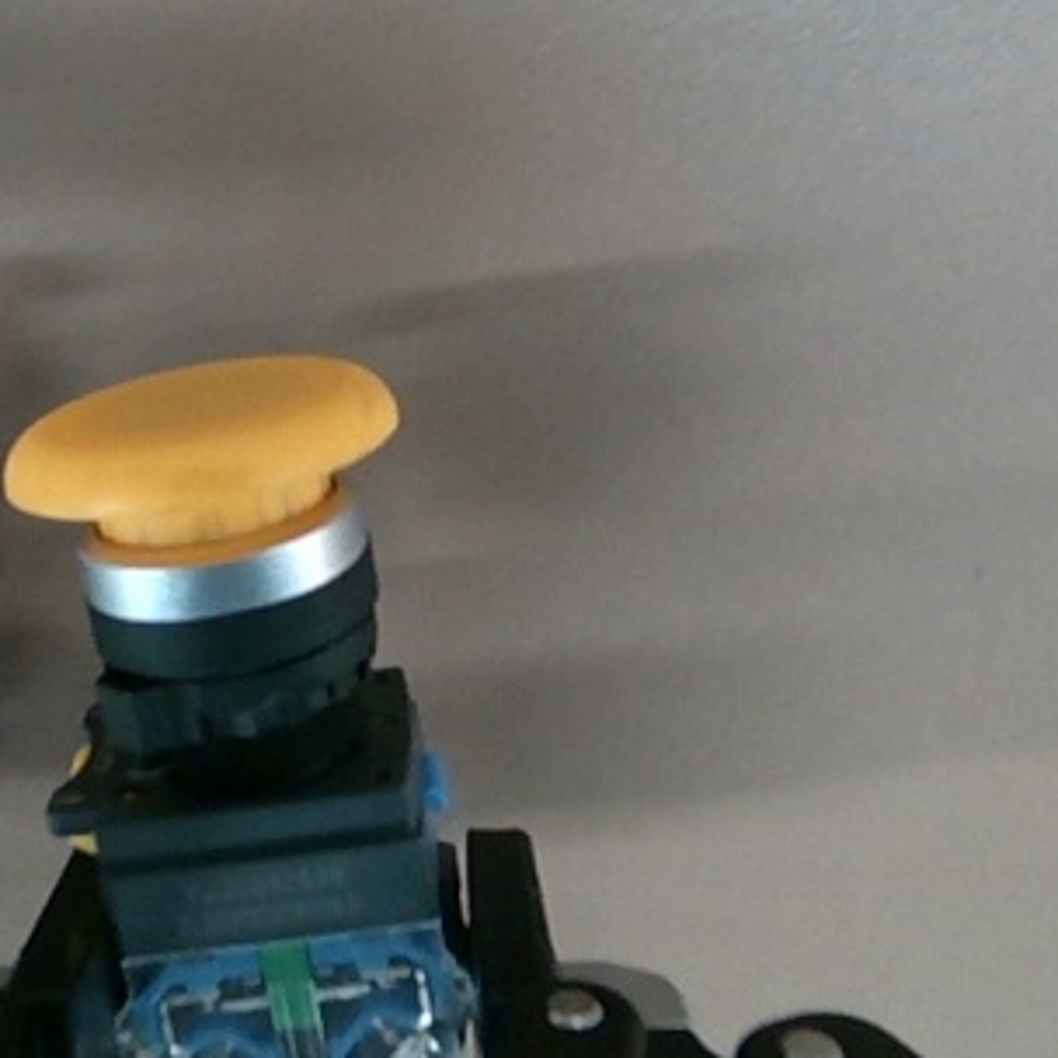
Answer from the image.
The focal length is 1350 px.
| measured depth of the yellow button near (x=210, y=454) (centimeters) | 13.0 |
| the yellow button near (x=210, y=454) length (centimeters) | 3.9 |
